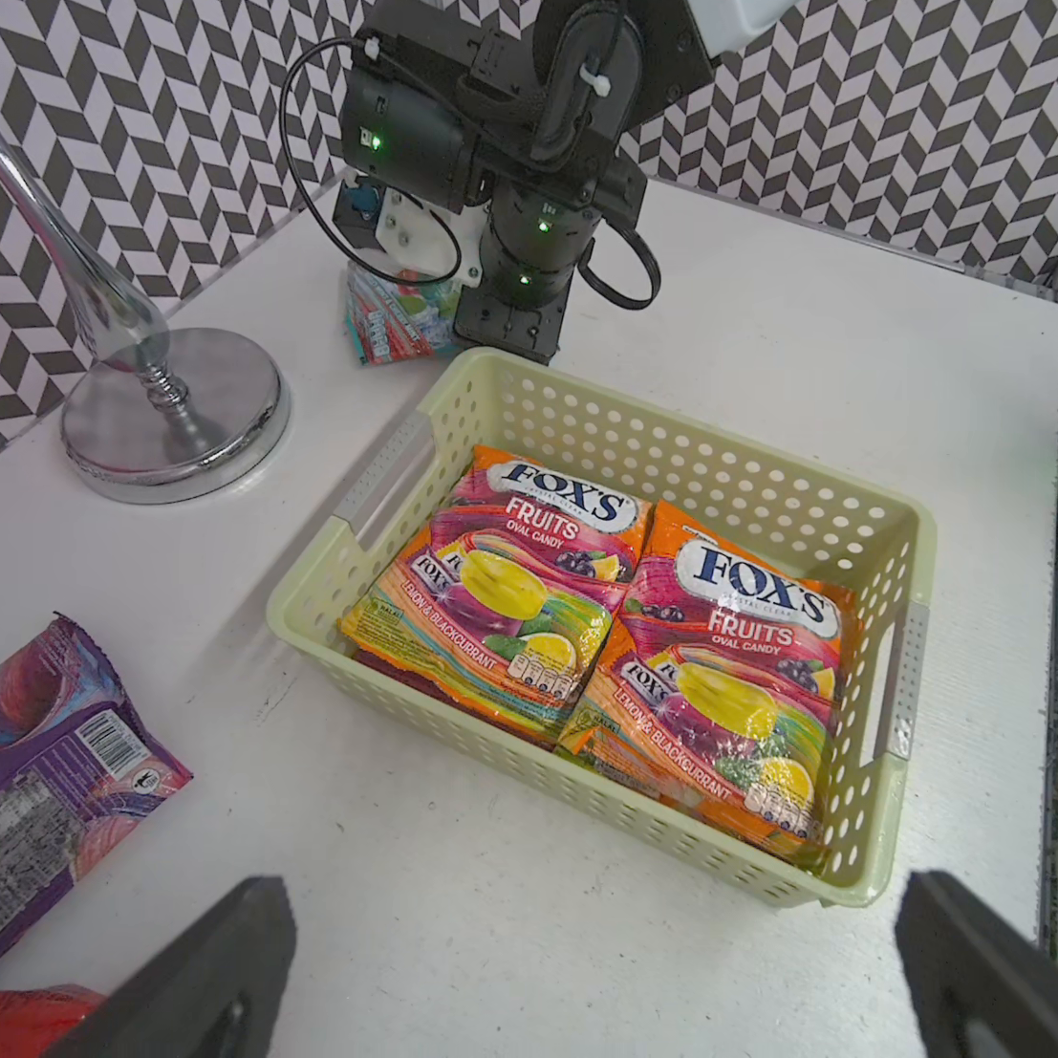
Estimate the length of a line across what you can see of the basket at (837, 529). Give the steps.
True size ≈ 29.0 cm
Edges: (366, 467), (912, 738)
Size in the image = √((912 - 366)² + (738 - 467)²) = 610 px
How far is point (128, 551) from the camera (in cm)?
41.2
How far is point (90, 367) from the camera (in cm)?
50.0
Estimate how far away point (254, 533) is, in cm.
42.2
